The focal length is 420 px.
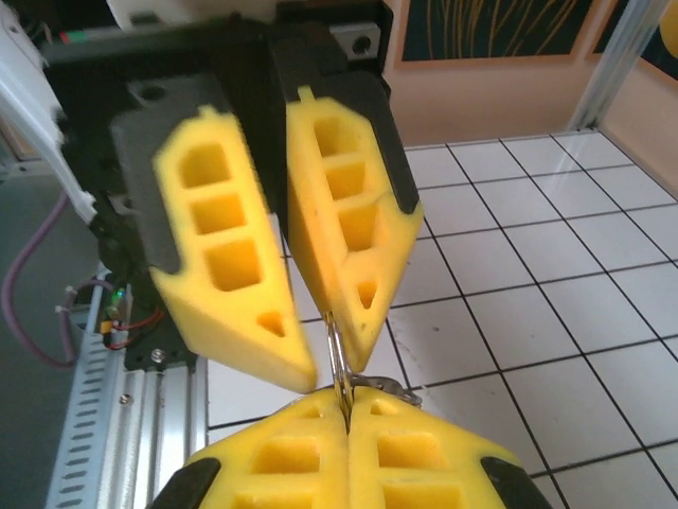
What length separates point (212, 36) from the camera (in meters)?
0.109

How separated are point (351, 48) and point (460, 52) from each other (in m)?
0.642

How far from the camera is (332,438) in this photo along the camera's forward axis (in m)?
0.069

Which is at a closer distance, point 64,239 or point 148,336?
point 148,336

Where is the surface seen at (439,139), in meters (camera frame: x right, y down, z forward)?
(0.187, -0.223, 0.779)

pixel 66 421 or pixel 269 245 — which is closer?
pixel 269 245

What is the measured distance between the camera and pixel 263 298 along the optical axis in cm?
8.7

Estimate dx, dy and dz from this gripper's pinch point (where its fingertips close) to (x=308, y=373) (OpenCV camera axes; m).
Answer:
(-0.008, -0.011, -0.007)

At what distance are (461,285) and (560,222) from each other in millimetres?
206

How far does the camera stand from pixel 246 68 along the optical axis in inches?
4.39

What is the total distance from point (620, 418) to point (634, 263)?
0.767 ft

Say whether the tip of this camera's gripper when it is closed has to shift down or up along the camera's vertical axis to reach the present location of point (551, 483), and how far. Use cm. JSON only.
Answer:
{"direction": "down", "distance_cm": 16.5}

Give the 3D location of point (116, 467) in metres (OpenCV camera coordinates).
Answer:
(-0.195, 0.182, 0.364)

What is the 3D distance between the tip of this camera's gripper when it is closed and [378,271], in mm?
32

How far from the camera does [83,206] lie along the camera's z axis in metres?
0.356

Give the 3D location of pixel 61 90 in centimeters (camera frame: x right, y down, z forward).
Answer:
(-6.5, -4.0, 9.8)

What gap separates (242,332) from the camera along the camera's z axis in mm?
84

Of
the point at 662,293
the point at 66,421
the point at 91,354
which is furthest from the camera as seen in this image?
the point at 662,293

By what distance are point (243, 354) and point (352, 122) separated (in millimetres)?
61

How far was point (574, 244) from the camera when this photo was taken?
0.566 metres

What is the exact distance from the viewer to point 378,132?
105 millimetres

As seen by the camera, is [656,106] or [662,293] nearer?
[662,293]

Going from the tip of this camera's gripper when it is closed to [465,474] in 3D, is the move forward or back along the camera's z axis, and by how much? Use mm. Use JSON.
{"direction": "back", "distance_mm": 34}

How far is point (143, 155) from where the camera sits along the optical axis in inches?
3.56

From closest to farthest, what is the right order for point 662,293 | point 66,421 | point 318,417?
point 318,417 → point 66,421 → point 662,293

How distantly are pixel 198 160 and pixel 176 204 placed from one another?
1.4cm

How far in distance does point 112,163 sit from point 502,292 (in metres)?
0.475
